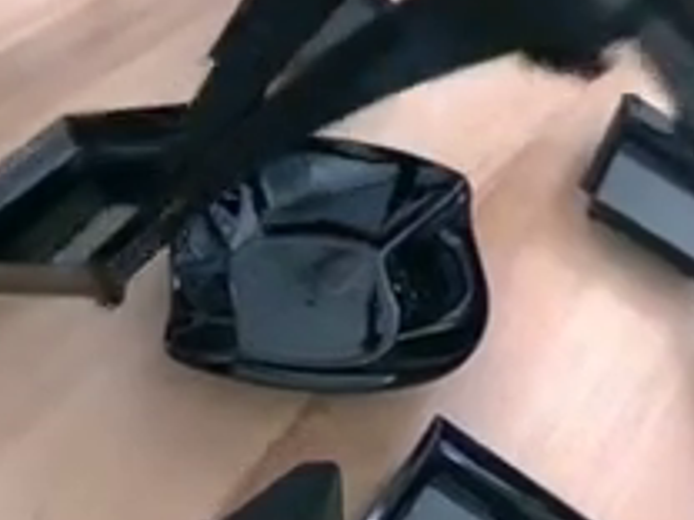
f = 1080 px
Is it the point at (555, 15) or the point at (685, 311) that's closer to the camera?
the point at (555, 15)
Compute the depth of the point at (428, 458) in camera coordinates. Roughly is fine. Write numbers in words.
twenty-eight centimetres
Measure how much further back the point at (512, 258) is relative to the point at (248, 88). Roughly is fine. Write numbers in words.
fifteen centimetres
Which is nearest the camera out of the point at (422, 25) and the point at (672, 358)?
the point at (422, 25)
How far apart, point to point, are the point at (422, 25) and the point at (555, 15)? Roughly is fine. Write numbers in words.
two centimetres
